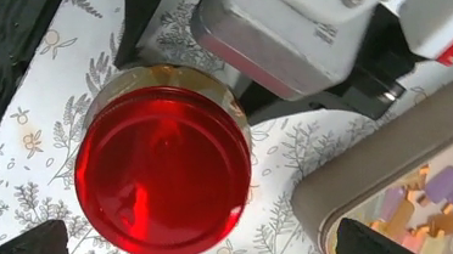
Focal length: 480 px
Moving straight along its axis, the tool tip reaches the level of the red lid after 0.03m.
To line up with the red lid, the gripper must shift left.
